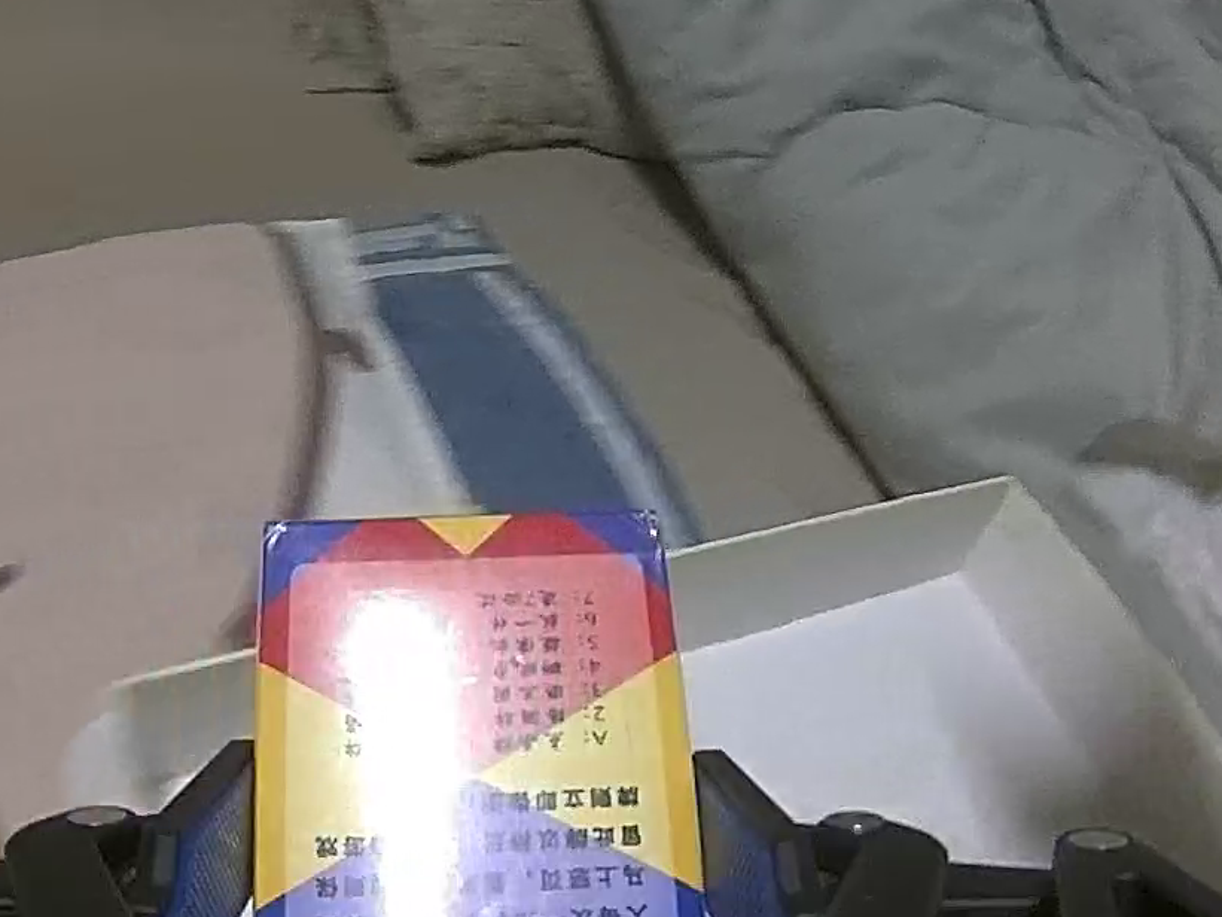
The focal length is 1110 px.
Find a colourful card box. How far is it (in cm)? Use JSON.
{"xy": [477, 785], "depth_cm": 13.0}
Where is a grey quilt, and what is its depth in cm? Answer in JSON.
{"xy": [1056, 112], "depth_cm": 44.8}
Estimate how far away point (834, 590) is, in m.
0.373
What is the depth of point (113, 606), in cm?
34.5
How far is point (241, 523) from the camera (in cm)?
36.7
